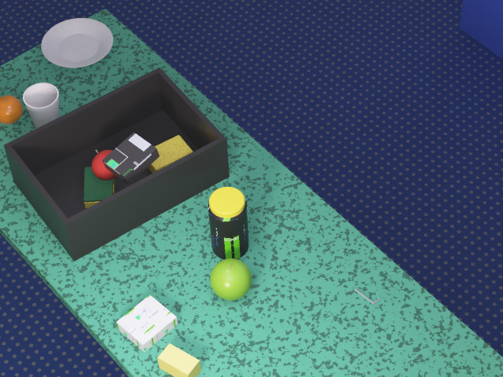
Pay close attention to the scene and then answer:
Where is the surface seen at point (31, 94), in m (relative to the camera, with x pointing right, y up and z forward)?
(-0.480, 0.205, 2.759)

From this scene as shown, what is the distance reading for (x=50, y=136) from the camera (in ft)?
8.702

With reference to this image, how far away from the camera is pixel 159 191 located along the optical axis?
2.573 metres

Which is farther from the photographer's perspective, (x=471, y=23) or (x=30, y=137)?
(x=471, y=23)

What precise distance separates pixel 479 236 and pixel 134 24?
1358mm

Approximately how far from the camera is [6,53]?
4.055 meters

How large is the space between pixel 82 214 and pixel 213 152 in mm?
305

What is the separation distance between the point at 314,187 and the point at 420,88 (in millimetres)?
517

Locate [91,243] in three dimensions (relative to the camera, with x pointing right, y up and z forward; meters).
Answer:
(-0.323, -0.110, 2.549)

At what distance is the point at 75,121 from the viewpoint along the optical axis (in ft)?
8.756

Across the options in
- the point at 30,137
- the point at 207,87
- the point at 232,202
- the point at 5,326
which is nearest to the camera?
the point at 232,202

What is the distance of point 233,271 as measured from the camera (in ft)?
7.983

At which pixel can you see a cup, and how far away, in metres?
(42,103), 2.788 metres

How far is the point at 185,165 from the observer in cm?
256.7

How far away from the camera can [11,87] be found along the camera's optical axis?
287.7 cm

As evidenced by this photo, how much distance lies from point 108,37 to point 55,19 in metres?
1.260

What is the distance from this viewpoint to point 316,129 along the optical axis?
12.466 ft
